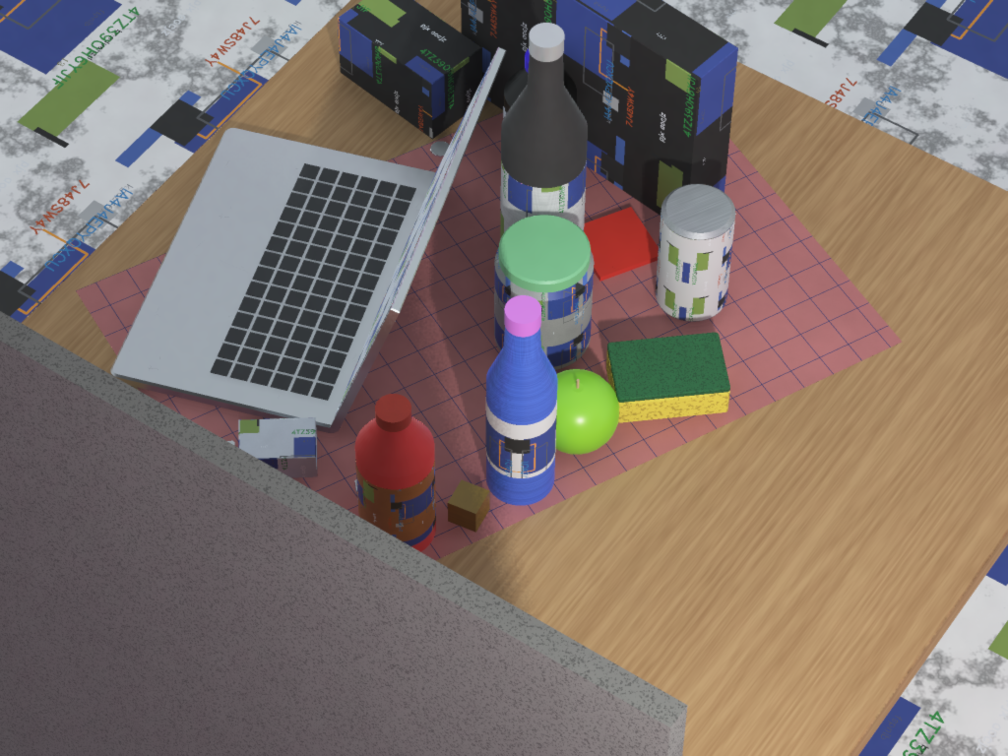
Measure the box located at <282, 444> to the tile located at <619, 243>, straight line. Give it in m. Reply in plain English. Roughly 0.39 m.
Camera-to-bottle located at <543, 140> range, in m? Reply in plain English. Looks like 2.53 m.
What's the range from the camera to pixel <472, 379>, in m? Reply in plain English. Looks like 2.63 m.
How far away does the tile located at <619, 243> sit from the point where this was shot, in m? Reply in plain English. 2.72 m.
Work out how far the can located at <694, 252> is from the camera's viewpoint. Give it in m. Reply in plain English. I'd say 2.59 m.
